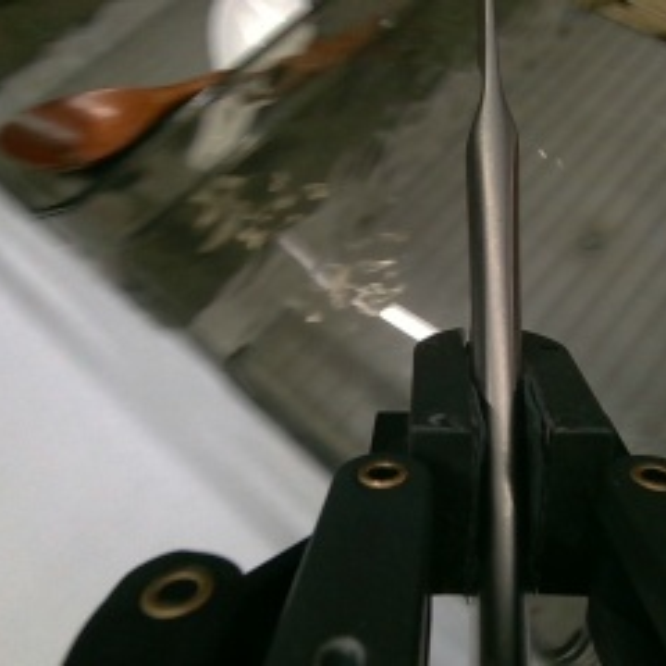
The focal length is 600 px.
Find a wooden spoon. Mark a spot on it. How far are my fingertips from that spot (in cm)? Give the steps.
Where the fingertips would meet: pixel (471, 379), depth ≈ 11.2 cm
Wooden spoon: pixel (70, 131), depth ≈ 24.7 cm
Forward = object depth - fingertip depth = 24.7 - 11.2 = 13.5 cm
Right of the fingertips ≈ -15.5 cm
Down from the fingertips ≈ -9.2 cm
Total distance = sqrt(forward^2 + right^2 + down^2) = sqrt(13.5^2 + (-15.5)^2 + (-9.2)^2) = 22.5 cm
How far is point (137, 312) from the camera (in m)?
0.232
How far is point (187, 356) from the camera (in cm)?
22.3
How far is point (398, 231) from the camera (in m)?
0.238
